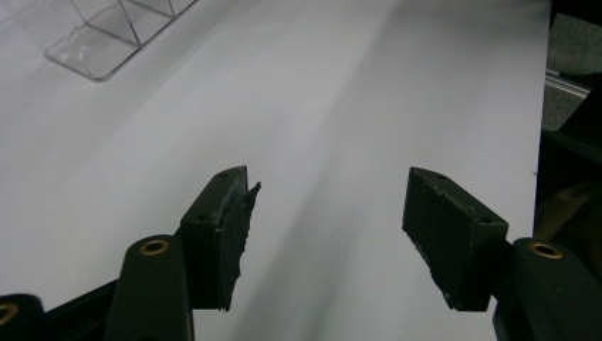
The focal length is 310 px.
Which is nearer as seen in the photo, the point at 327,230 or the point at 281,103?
the point at 327,230

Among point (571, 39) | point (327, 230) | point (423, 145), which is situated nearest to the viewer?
point (327, 230)

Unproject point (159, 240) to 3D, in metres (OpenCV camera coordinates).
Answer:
(-0.031, 0.016, 0.068)

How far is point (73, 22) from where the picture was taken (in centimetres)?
23.8

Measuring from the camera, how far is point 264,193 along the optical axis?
0.191 meters

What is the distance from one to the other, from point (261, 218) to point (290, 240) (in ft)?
0.071

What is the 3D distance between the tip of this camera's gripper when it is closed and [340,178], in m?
0.088

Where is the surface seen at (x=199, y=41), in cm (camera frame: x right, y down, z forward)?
(-8.3, -10.5, 25.0)

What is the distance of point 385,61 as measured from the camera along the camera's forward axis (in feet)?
0.836

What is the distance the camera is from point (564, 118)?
1.032 metres

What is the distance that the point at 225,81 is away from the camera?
0.232 meters

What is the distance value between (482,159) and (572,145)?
204 millimetres

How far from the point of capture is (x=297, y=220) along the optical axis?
0.604ft

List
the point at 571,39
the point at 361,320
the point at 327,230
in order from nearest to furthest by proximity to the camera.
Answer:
1. the point at 361,320
2. the point at 327,230
3. the point at 571,39

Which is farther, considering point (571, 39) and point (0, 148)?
point (571, 39)

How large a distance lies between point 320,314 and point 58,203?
162 mm

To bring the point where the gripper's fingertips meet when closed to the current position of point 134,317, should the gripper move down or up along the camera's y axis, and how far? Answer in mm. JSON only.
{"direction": "down", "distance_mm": 16}

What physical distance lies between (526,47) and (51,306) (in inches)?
15.56

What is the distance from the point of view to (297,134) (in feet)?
0.702

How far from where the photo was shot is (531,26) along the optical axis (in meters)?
0.294

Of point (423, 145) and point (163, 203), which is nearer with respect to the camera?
point (163, 203)

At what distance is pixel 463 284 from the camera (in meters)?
0.074

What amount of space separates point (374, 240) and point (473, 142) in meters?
0.110

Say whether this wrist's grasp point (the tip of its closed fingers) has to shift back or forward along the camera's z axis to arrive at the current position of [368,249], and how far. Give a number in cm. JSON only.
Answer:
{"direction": "forward", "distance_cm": 6.6}

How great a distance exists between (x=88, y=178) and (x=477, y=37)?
33.1cm

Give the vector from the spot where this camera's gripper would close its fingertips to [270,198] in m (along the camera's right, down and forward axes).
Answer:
(-0.028, 0.009, 0.076)

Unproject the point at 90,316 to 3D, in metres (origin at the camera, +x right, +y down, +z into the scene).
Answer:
(-0.042, 0.029, 0.061)
